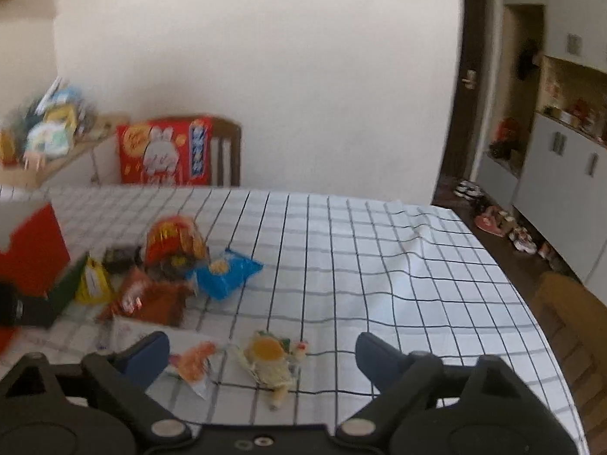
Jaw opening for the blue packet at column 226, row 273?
45mm
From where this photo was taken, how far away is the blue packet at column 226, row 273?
379mm
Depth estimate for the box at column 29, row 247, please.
345mm
